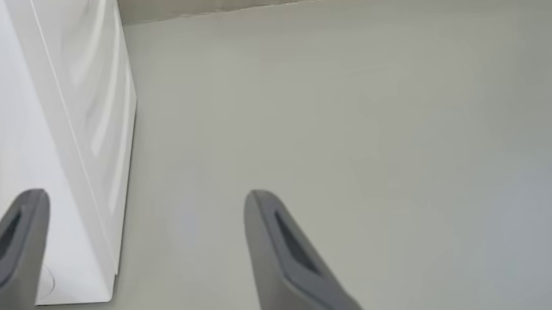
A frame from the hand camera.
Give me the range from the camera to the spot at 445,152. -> 81.8 cm
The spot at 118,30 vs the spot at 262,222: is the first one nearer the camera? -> no
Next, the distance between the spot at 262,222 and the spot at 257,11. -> 119.6 cm
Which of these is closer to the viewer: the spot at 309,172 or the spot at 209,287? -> the spot at 209,287
